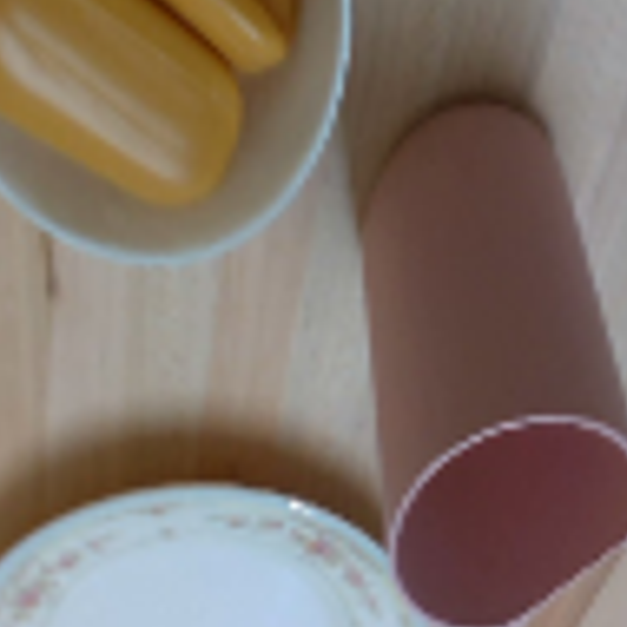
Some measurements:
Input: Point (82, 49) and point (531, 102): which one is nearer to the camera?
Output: Point (82, 49)
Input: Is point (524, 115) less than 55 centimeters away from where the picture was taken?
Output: Yep
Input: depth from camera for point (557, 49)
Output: About 26.8 centimeters
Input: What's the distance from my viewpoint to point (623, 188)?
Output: About 29.8 centimeters
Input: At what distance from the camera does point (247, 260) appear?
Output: About 30.3 centimeters
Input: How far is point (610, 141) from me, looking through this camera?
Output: About 28.7 centimeters
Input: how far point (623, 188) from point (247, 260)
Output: About 13.9 centimeters
